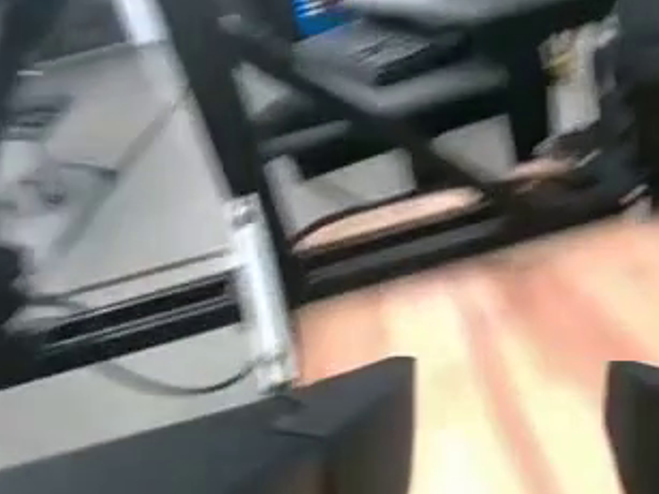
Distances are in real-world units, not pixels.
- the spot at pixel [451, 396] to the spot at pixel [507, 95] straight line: 58cm
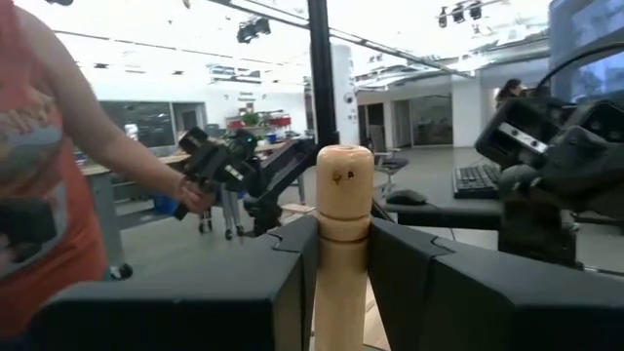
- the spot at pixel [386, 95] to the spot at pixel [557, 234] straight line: 551cm
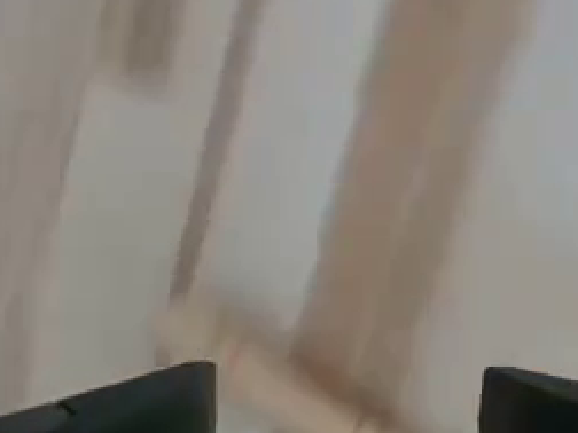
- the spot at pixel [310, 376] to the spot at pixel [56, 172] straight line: 11cm
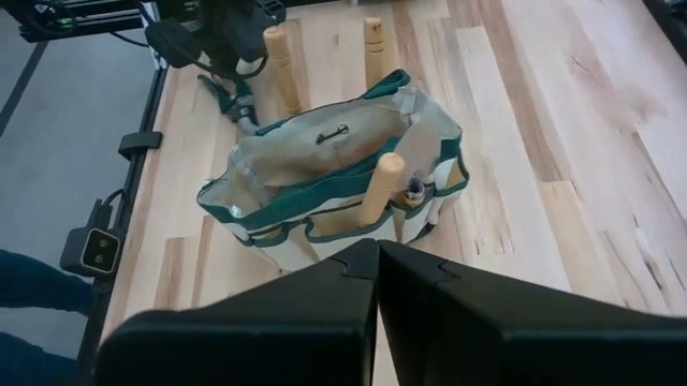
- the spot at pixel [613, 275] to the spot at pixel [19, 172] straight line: 216cm
